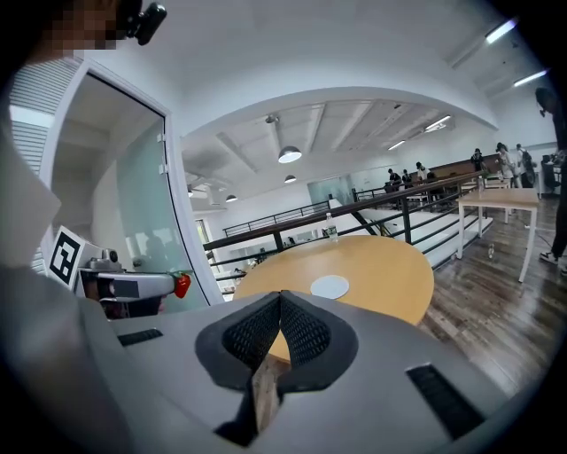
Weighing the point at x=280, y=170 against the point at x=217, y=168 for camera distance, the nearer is the point at x=217, y=168.
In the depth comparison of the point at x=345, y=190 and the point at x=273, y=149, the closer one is the point at x=273, y=149.
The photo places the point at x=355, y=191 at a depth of 6.20 meters.
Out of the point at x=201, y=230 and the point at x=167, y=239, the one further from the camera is the point at x=201, y=230.
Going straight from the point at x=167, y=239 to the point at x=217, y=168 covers 5.05 meters.
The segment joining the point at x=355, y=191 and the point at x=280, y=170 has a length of 3.91 meters.
